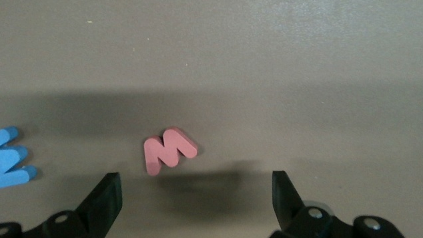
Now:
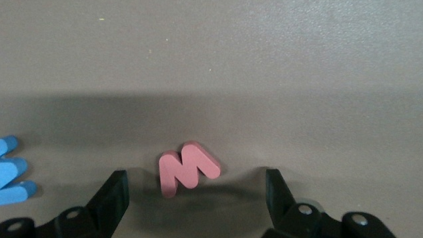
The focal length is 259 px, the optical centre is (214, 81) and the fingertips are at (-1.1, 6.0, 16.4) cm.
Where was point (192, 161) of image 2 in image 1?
[172, 143]
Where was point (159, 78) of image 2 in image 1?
[142, 73]
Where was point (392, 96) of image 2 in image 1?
[343, 84]
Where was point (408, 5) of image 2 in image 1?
[354, 6]
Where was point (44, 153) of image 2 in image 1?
[42, 141]
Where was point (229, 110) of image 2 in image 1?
[204, 99]
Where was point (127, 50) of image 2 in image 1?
[113, 49]
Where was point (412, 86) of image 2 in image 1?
[359, 75]
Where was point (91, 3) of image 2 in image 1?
[80, 7]
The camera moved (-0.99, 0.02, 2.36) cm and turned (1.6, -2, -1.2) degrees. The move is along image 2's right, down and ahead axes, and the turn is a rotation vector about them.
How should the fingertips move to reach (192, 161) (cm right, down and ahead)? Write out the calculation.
In image 1: (172, 143)
Lens distortion: small
Without the rotation = (172, 143) rotated by (-1.6, 2, 1.2) degrees = (180, 150)
Shift in x = 180 - 192 = -12 px
Pixels from centre = 180 - 214 = -34 px
Depth = (focal length * move right - pixels from centre * move ahead) / shift = (259 * (-0.99) - (-34) * 2.36) / (-12) = (-256.41 - (-80.24)) / (-12) = -176.17 / (-12) = 14.7 cm
Right of the camera = (x - centre x) * depth / focal length = (192 - 214) * 14.7 / 259 = -1.2 cm
Down from the camera = (y - centre y) * depth / focal length = (161 - 81) * 14.7 / 259 = 4.5 cm
From the fingertips = (right, down, depth) - fingertips = (-1.2, 4.5, 14.7) - (-1.1, 6.0, 16.4) = (-0.1, -1.5, -1.7) cm
Between the fingers? maybe
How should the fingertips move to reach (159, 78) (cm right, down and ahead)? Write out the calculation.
In image 1: (142, 73)
Lens distortion: small
Without the rotation = (142, 73) rotated by (-1.6, 2, 1.2) degrees = (152, 79)
Shift in x = 152 - 159 = -7 px, too small to triangulate
Depth by eye ~ 15.1 cm
Right of the camera = (x - centre x) * depth / focal length = (159 - 214) * 15.1 / 259 = -3.2 cm
Down from the camera = (y - centre y) * depth / focal length = (78 - 81) * 15.1 / 259 = -0.2 cm
From the fingertips = (right, down, depth) - fingertips = (-3.2, -0.2, 15.1) - (-1.1, 6.0, 16.4) = (-2.1, -6.2, -1.3) cm
Between the fingers? no
